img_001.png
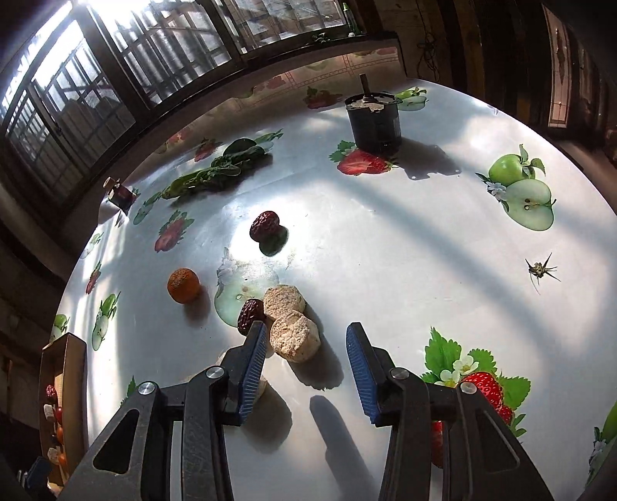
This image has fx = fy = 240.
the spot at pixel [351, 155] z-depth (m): 0.248
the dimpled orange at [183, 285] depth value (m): 0.185
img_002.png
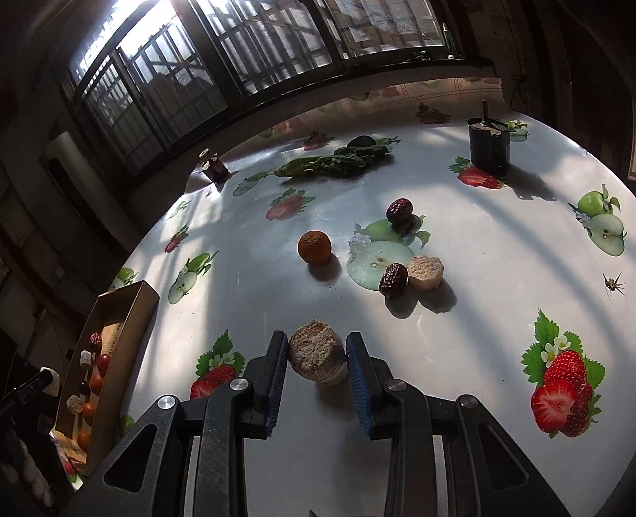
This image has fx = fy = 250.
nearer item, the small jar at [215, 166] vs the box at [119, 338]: box
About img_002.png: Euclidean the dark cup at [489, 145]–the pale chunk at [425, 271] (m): 0.204
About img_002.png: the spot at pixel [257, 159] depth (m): 0.573
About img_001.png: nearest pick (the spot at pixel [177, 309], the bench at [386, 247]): bench at [386, 247]
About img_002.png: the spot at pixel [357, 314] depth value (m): 0.181
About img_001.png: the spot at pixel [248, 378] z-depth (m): 0.078
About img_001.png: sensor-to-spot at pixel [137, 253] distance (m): 0.303
